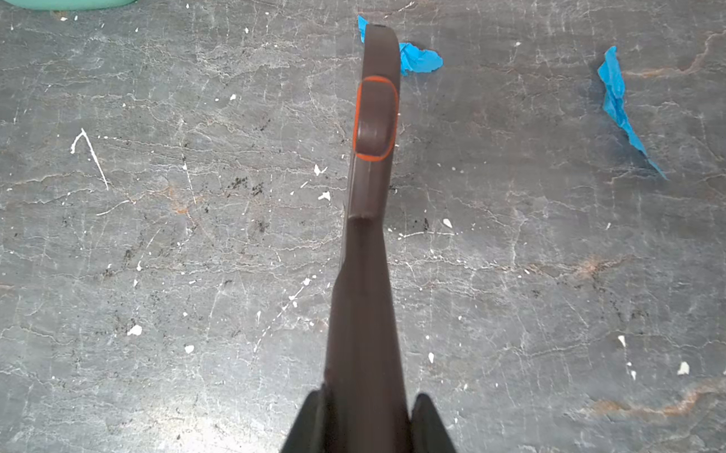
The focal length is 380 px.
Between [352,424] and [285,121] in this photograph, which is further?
[285,121]

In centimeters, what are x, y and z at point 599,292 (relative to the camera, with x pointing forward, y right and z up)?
(31.0, 19.3, -5.0)

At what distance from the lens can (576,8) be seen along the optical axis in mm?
346

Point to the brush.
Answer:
[365, 266]

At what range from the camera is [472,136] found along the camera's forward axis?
0.337 metres

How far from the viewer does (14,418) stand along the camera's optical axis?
33.8 centimetres

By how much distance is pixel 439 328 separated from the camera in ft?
1.041

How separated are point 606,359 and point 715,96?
24.1cm

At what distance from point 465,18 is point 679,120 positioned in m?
0.211

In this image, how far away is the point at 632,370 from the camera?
30.1 centimetres

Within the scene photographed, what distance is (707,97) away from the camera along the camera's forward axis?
1.065ft

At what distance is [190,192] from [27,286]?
0.167 meters

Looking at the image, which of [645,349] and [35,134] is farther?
[35,134]

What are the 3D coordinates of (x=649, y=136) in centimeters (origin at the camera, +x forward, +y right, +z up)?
(32.4, 25.3, 7.5)

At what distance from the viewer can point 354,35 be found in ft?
1.186

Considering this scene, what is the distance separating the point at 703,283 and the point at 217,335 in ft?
1.325

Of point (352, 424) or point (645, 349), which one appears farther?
point (645, 349)

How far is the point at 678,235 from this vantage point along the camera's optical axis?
0.311 m
